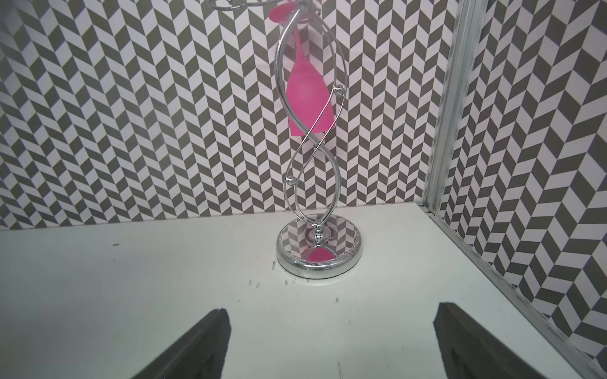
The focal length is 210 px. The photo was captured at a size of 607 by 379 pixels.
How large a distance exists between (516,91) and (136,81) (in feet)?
2.002

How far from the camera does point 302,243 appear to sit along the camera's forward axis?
13.66 inches

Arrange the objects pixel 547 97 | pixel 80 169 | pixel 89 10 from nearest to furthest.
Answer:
pixel 547 97 < pixel 89 10 < pixel 80 169

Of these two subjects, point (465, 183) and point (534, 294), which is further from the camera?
point (465, 183)

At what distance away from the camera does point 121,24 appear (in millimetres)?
339

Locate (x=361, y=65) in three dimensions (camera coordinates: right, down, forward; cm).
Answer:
(8.4, -22.4, 38.9)

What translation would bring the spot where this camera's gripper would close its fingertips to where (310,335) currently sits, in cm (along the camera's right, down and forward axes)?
(-0.7, 9.6, 14.5)

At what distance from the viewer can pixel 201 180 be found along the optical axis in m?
0.451

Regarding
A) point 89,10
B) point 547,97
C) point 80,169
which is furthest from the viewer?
point 80,169

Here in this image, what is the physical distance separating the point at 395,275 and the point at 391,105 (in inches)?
11.79

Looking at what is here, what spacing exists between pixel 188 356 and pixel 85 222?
1.998ft

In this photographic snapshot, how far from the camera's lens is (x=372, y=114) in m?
0.425

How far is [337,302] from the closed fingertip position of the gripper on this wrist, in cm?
20.1

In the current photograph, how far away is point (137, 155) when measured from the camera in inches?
16.57

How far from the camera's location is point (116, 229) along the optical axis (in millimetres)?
425

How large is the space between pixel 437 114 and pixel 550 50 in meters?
0.177

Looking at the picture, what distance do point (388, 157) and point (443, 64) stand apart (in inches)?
7.30

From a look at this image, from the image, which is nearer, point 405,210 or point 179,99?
point 179,99

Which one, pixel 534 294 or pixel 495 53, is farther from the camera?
pixel 495 53

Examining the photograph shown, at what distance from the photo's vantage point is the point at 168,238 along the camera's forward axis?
404 millimetres

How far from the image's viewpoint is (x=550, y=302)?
27.5cm

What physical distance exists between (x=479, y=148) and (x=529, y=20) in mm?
169

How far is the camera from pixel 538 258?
0.947 feet

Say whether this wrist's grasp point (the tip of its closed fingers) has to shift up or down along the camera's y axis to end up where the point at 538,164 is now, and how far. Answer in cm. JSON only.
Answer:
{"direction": "up", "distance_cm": 9.1}

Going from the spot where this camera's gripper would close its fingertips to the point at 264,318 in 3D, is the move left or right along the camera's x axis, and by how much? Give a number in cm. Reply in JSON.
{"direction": "left", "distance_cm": 6.3}

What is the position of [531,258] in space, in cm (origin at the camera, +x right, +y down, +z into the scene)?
(30.3, 8.2, 29.8)

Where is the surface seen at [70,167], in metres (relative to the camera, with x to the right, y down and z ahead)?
(-0.485, -0.052, 0.418)
